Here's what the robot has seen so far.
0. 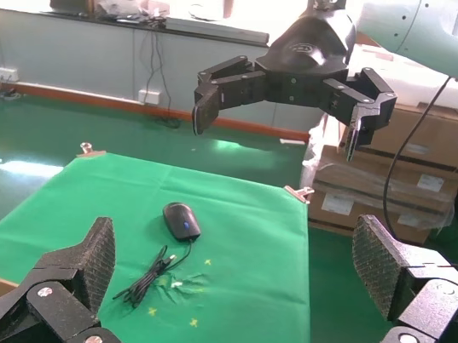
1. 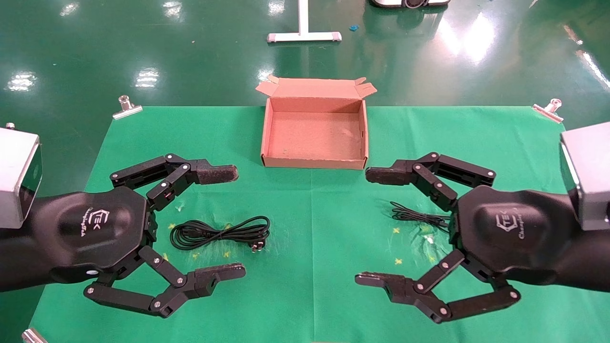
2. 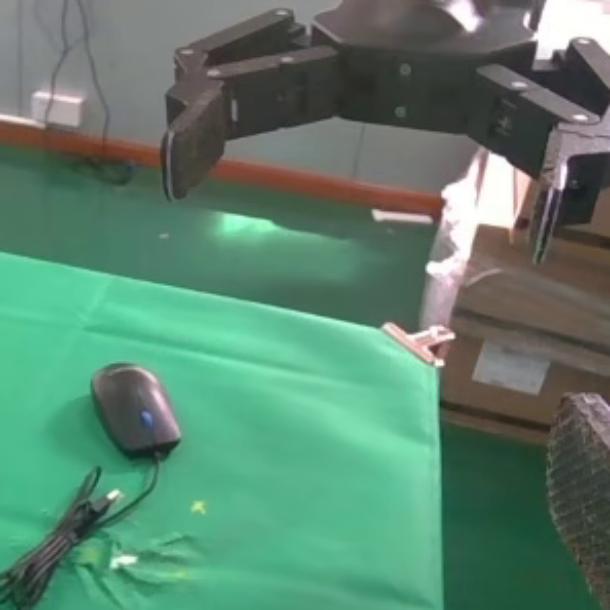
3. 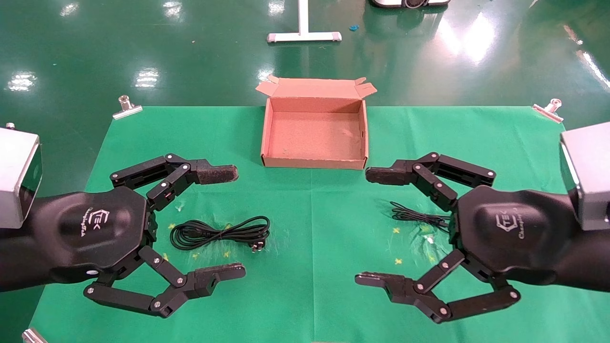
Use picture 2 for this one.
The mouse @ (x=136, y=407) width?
about 2.2 inches
